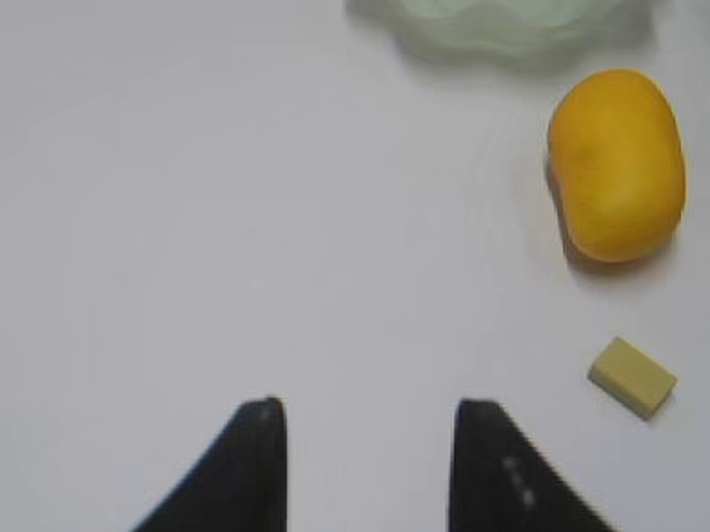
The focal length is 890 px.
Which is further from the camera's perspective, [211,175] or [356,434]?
[211,175]

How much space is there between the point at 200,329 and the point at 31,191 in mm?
131

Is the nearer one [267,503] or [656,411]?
[267,503]

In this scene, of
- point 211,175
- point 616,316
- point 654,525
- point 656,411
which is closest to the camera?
point 654,525

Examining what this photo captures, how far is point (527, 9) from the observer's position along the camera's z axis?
0.57 meters

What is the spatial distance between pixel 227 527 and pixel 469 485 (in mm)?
30

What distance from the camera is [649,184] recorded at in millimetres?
416

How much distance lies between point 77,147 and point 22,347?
0.13 meters

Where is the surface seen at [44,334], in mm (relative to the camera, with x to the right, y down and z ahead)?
(-144, 32, 416)

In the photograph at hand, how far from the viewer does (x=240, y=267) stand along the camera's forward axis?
1.450ft

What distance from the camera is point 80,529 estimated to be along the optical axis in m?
0.36

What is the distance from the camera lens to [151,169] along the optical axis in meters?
0.48

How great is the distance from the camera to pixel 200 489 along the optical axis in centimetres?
9.4

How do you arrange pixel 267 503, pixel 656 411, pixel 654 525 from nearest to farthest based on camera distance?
pixel 267 503
pixel 654 525
pixel 656 411

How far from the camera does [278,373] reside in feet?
1.33

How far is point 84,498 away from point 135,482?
0.02 meters

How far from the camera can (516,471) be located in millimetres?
97

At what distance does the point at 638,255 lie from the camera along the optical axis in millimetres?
427

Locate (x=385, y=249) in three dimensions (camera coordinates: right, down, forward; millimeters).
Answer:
(16, -8, 451)

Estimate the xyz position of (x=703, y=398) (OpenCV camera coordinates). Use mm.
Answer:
(154, 58, 402)

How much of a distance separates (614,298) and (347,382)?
0.14m

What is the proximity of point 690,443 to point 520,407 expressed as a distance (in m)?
0.07
